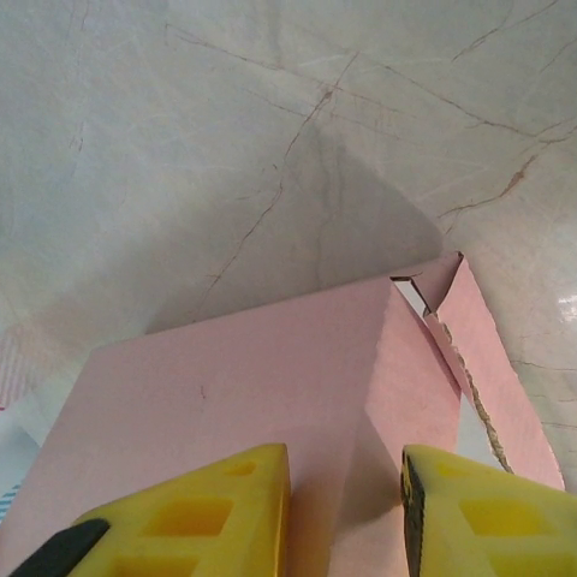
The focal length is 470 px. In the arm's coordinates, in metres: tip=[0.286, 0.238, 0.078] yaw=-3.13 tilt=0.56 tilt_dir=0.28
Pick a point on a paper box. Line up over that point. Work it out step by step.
Paper box: pixel (344, 375)
Where the gripper would land: (344, 468)
Offset right in the image ≈ -0.012 m
Offset up in the image ≈ 0.001 m
Image right, in the arm's axes = (cos(yaw), sin(yaw)) = (cos(-3.13), sin(-3.13)) = (-1.000, -0.012)
Image up, in the arm's axes = (-sin(yaw), cos(yaw)) = (0.012, -1.000)
Move = offset right * image right + offset up * image up = -0.012 * (-1.000, -0.012) + 0.001 * (0.012, -1.000) = (0.012, -0.001) m
New position = tip + move = (0.286, 0.238) + (0.012, -0.001) = (0.298, 0.237) m
Distance to move = sqrt(0.012^2 + (-0.001)^2) = 0.012 m
Lined up before moving (within 0.02 m)? 0.012 < 0.02, so yes
